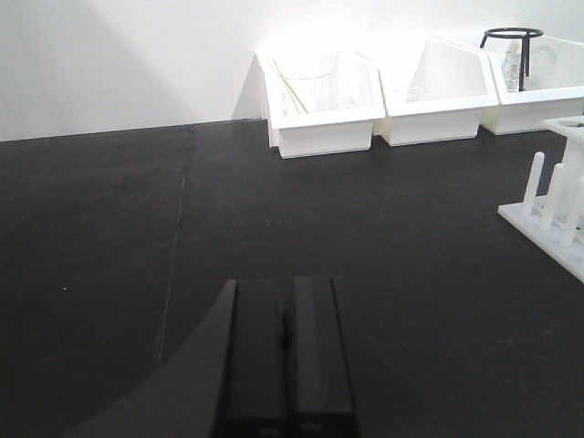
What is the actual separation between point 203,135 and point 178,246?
0.33 meters

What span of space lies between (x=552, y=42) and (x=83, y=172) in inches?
29.25

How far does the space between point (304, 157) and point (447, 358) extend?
38.1cm

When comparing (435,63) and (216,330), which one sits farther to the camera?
(435,63)

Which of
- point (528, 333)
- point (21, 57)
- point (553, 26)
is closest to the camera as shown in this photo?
point (528, 333)

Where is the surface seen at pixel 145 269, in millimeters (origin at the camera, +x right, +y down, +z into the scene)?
(-129, 67, 427)

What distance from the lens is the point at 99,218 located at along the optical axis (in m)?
0.52

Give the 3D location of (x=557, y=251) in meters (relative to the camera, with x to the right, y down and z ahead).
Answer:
(0.243, 0.046, 0.398)

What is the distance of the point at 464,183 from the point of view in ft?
1.77

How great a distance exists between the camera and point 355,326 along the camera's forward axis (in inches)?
3.62

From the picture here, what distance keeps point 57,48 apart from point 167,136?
8.67 inches

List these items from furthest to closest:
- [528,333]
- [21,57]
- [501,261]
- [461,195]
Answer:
1. [21,57]
2. [461,195]
3. [501,261]
4. [528,333]

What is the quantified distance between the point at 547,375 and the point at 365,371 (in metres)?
0.28

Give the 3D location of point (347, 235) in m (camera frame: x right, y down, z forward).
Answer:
(0.067, 0.038, 0.456)

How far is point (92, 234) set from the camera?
1.610 feet

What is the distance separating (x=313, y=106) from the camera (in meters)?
0.81

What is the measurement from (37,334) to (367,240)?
299mm

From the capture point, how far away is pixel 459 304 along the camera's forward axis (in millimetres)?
358

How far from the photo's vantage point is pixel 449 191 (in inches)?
20.69

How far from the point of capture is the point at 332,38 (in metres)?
0.78

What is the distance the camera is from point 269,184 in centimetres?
57.2

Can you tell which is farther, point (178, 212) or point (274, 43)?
point (274, 43)

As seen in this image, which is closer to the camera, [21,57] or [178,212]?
[178,212]
